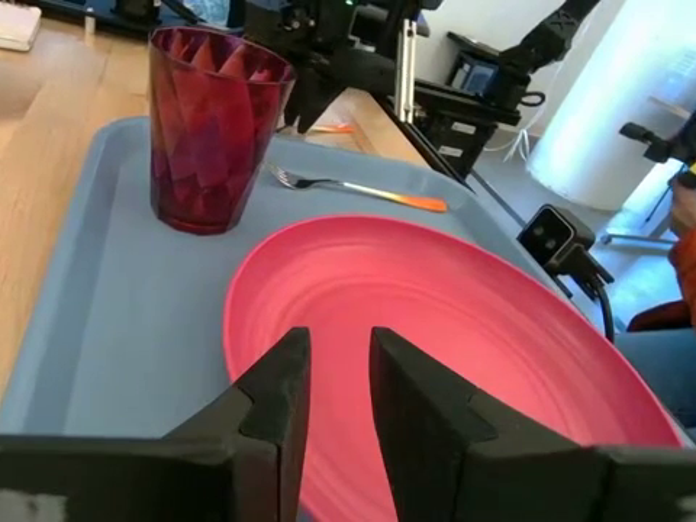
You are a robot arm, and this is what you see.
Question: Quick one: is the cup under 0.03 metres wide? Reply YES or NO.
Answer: NO.

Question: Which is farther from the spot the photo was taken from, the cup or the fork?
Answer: The fork.

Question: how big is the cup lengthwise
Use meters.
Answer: 0.131 metres.

